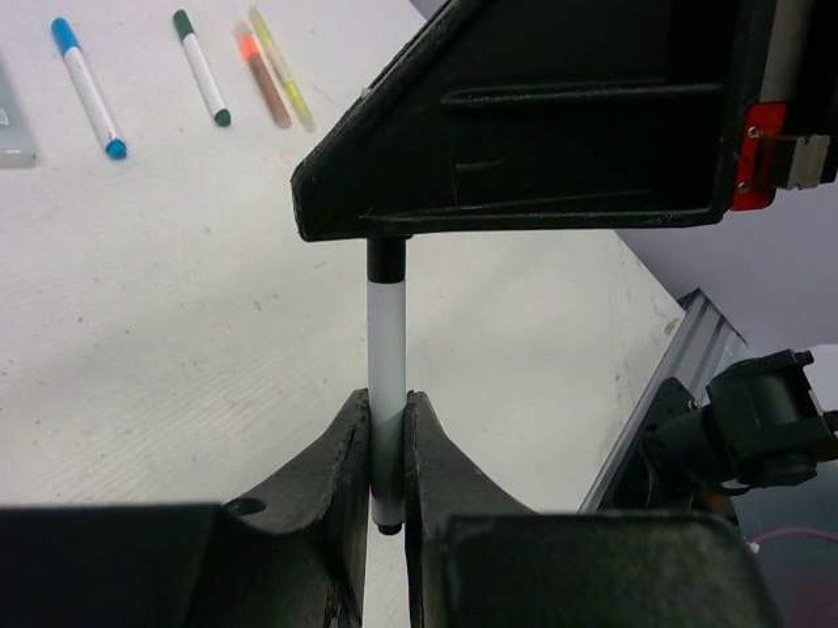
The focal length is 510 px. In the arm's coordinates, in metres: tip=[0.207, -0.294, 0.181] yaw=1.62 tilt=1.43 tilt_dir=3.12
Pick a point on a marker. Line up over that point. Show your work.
Marker: pixel (102, 123)
Going straight down, the gripper lands at: (257, 516)
Error right in the image ≈ -0.149 m
Error up in the image ≈ 0.237 m
Image right, in the arm's axes = (cos(yaw), sin(yaw)) = (cos(1.62), sin(1.62)) = (-0.049, 0.999)
Image up, in the arm's axes = (-sin(yaw), cos(yaw)) = (-0.999, -0.049)
Move = error right × image right + error up × image up = -0.149 × (-0.049, 0.999) + 0.237 × (-0.999, -0.049) = (-0.229, -0.160) m
Target = tip + move = (0.207, -0.294) + (-0.229, -0.160) = (-0.022, -0.454) m
Distance to move = √((-0.229)² + (-0.160)²) = 0.279 m
Lined up before the move (within 0.02 m)? 0.279 ≥ 0.02, so no
